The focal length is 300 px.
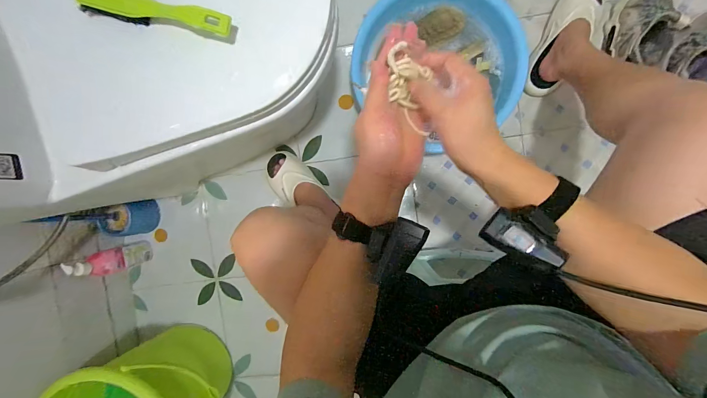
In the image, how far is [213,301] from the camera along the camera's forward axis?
2.916 ft

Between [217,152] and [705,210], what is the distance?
935mm

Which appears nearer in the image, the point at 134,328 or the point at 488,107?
the point at 488,107

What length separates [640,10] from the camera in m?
0.630

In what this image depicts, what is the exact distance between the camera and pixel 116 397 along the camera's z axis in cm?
72.8

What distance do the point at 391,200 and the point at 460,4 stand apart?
1.878 ft

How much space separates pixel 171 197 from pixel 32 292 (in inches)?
13.39

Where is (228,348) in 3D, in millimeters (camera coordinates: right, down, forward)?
(-375, 449, 901)

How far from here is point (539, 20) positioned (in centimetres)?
73.5

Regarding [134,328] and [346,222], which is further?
[134,328]

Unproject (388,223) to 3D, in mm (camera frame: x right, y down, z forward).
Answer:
(37, 26, 315)

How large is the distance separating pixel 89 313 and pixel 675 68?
59.52 inches

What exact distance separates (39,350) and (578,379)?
103.7 cm

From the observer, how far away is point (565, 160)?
71.8cm

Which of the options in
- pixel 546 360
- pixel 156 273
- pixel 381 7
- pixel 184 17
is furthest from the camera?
pixel 156 273

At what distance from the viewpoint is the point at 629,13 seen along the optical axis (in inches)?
25.30

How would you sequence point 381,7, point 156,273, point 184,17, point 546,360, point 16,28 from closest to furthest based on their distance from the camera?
1. point 546,360
2. point 184,17
3. point 16,28
4. point 381,7
5. point 156,273

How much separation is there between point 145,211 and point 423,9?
0.889m

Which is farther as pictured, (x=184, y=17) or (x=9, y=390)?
(x=9, y=390)

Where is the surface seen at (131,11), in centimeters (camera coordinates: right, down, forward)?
(-27.8, -23.5, 37.7)

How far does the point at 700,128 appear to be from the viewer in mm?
354

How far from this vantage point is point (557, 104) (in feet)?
2.349

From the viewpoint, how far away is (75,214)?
0.690m
